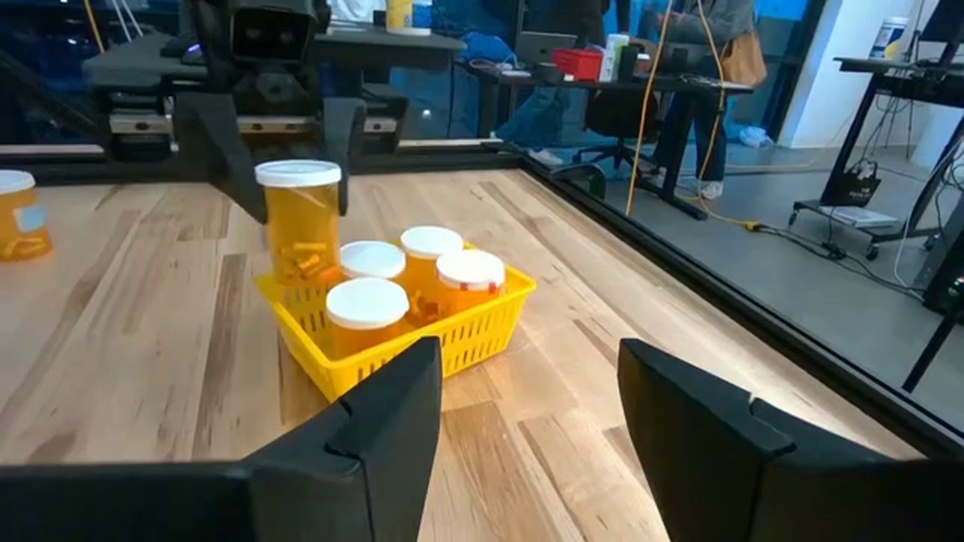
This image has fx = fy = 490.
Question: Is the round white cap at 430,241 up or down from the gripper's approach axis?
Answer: down

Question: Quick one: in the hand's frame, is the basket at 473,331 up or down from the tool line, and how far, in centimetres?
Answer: 8.9 cm down

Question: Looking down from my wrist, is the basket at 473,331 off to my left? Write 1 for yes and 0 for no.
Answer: 1

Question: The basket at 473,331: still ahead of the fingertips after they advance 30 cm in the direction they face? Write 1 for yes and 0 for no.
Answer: 0

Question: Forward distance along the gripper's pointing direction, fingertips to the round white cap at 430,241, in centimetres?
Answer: roughly 23.6 cm

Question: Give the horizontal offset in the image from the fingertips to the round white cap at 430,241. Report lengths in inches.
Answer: 2.1 in to the left

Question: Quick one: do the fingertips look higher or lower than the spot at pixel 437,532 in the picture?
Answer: higher

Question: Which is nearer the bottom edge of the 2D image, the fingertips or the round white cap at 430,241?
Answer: the fingertips

